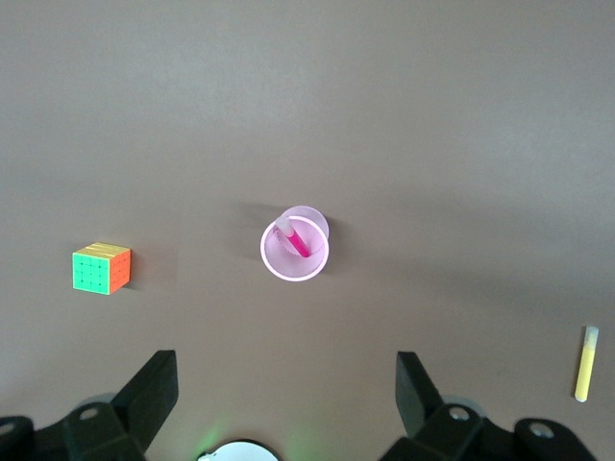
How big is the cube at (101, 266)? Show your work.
Real span ≈ 8.5 cm
Opposite edges: (101, 243), (101, 294)
Span in pixels = 294 − 243 = 51 px
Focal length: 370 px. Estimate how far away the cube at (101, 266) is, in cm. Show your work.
Distance from the camera = focal length × real span ÷ span in pixels = 370 × 8.5 ÷ 51 = 61.7 cm
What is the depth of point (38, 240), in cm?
62.5
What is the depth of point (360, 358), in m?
0.625
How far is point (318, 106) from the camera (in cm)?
53.6
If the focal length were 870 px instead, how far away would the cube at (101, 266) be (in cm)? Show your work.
Distance from the camera = focal length × real span ÷ span in pixels = 870 × 8.5 ÷ 51 = 145.0 cm
